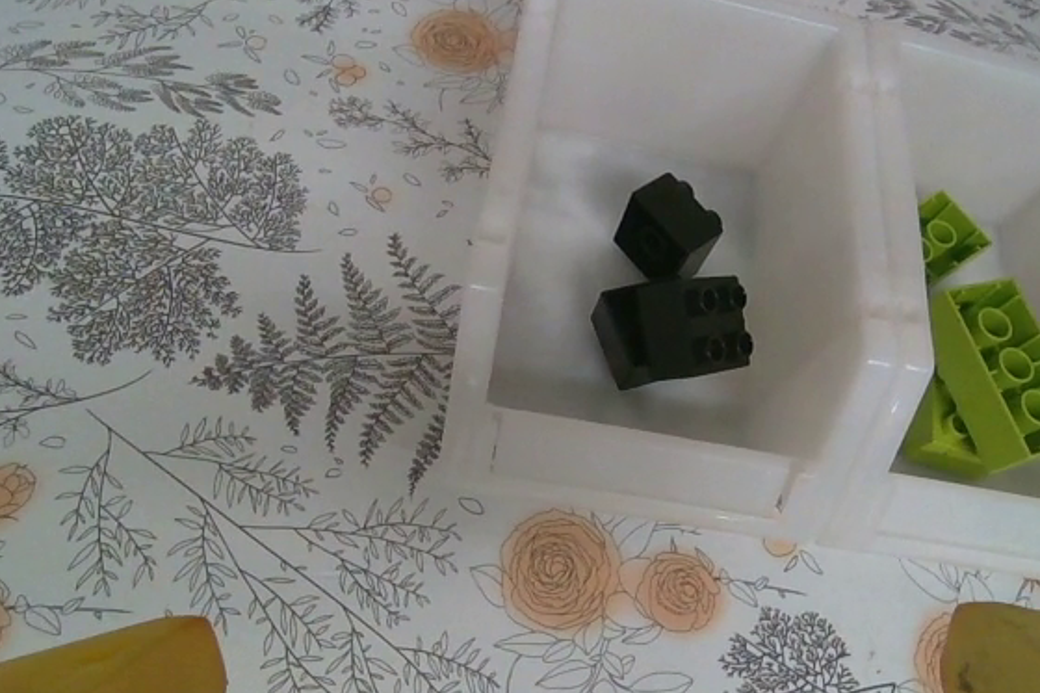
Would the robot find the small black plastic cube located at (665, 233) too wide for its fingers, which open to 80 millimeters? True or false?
false
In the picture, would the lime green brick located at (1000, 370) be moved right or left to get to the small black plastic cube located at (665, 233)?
left
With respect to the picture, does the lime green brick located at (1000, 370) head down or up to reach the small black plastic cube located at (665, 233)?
up
